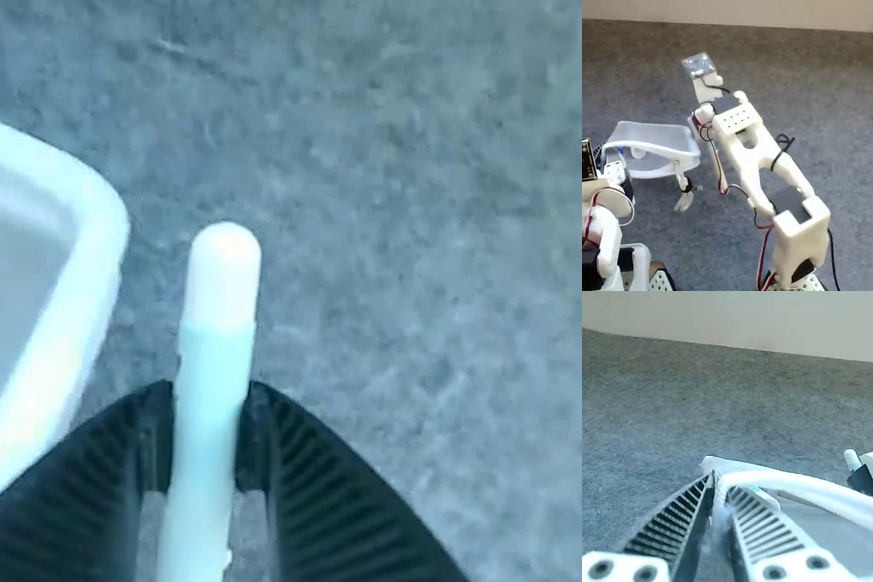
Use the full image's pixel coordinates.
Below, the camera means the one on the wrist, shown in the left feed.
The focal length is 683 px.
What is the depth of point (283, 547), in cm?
8.9
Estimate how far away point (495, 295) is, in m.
0.170
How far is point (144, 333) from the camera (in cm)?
17.4
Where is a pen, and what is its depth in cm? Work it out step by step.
Location: (216, 303)
Edge pixels: (175, 427), (236, 433)
Size in the image = √((236 - 175)² + (433 - 427)²) = 61 px
Physical size ≈ 1.1 cm
Distance from the camera = focal length × physical size / size in the image = 683 × 1.1 / 61 = 12.3 cm
